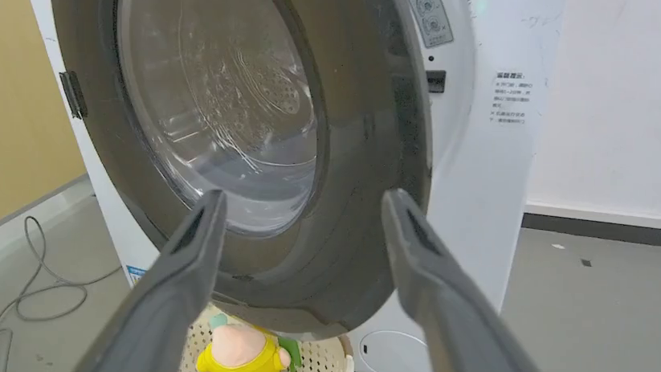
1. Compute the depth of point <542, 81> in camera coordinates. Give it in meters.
Around 0.350 meters.
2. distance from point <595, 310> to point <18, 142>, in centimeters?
Around 141.0 centimeters.
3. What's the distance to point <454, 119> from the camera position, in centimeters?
Around 40.3 centimeters.
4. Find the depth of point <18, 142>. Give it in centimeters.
Around 99.0 centimeters.
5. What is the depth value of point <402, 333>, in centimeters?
Around 54.7 centimeters.
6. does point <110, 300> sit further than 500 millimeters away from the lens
Yes.
